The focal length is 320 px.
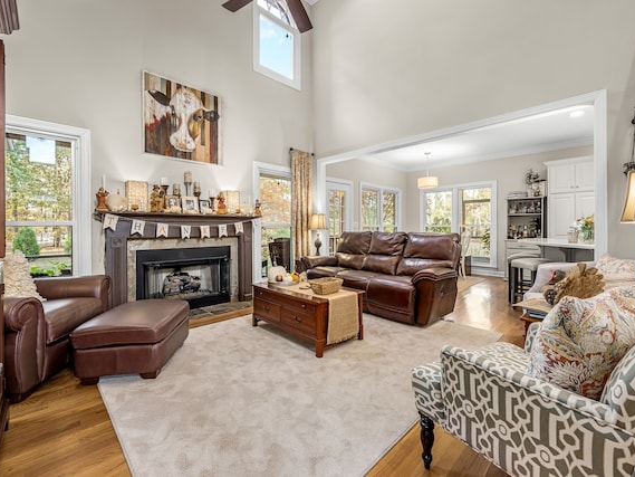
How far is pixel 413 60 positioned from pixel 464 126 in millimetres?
1321

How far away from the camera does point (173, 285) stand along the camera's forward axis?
4266 mm

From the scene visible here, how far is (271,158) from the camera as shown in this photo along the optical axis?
17.3ft

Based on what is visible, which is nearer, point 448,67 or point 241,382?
point 241,382

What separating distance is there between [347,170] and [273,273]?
4119mm

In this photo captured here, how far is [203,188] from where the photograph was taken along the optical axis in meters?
4.48

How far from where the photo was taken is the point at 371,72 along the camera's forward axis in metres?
4.98

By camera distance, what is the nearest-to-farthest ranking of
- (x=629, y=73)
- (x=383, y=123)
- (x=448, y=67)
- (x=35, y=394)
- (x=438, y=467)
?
1. (x=438, y=467)
2. (x=35, y=394)
3. (x=629, y=73)
4. (x=448, y=67)
5. (x=383, y=123)

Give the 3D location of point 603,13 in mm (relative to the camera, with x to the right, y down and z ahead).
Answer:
(2744, -2152, 2956)

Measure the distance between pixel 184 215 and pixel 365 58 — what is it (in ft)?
12.1

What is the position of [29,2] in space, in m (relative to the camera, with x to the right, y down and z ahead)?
(-2.86, -2.34, 3.22)

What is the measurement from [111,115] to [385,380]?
13.3 ft

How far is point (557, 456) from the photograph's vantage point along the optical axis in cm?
95

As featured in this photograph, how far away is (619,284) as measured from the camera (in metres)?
2.30

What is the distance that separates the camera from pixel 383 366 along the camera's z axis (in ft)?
7.96

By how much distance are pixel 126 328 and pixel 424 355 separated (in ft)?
7.49

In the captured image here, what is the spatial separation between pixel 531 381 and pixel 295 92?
5.69m

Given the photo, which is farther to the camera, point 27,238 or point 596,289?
point 27,238

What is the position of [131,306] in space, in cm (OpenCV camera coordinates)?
(-152, 56, 263)

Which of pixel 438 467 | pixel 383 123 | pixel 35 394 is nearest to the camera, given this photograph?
pixel 438 467

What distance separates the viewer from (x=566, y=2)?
3.16m

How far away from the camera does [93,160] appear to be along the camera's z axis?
11.8ft
